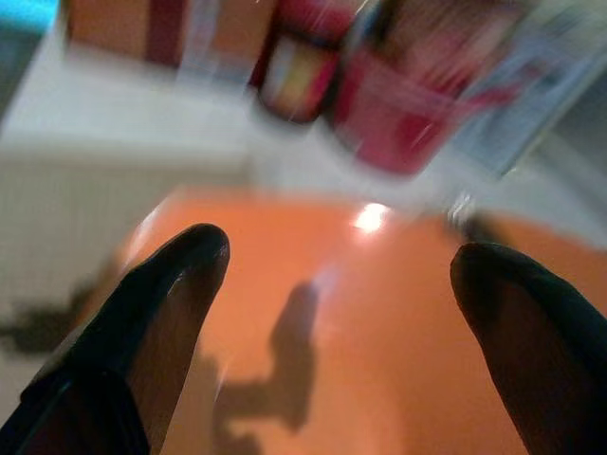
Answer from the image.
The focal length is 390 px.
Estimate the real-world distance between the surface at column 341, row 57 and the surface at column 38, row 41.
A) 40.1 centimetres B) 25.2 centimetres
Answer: B
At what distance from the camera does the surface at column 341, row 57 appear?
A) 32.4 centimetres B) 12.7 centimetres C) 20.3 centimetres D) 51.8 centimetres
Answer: A
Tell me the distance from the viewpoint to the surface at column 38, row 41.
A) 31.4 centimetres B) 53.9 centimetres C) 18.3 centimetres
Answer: A
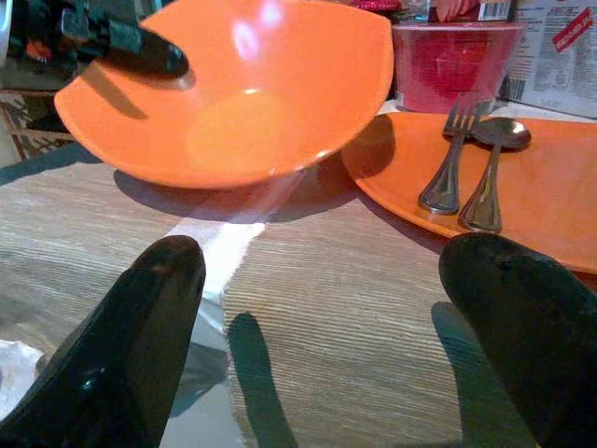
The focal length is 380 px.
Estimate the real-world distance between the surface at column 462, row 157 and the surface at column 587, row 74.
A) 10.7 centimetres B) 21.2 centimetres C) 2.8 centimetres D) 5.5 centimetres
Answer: B
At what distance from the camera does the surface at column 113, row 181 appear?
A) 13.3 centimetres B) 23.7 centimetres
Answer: B
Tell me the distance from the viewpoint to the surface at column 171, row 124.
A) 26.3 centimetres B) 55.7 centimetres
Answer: A
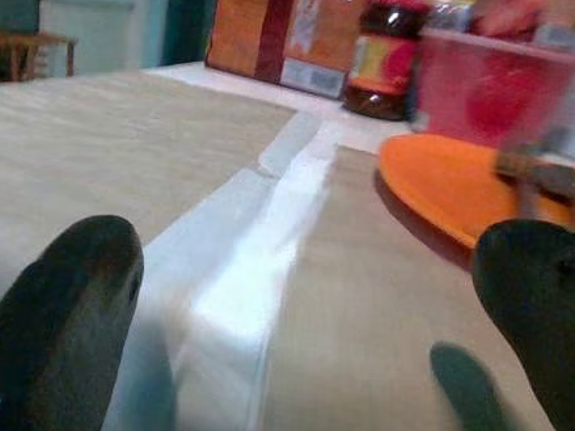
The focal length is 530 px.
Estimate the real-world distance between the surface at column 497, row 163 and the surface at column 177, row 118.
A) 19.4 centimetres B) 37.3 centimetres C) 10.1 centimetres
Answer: A
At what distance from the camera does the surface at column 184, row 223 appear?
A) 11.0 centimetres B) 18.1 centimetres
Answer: B
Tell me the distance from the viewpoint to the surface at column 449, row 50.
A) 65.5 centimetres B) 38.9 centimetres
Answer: B
